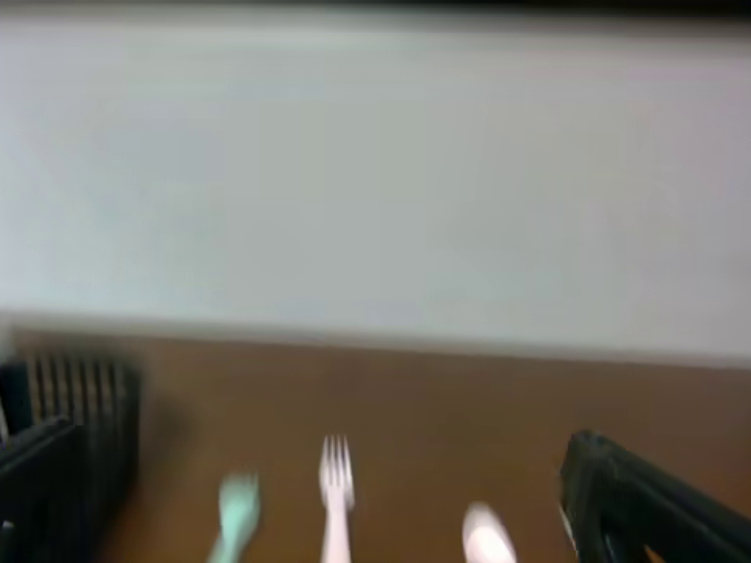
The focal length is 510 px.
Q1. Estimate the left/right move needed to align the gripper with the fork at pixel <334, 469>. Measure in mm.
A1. 9 right

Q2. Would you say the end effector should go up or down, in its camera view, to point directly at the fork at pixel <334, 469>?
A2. down

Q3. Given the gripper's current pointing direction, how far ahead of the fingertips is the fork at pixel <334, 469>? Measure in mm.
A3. 246

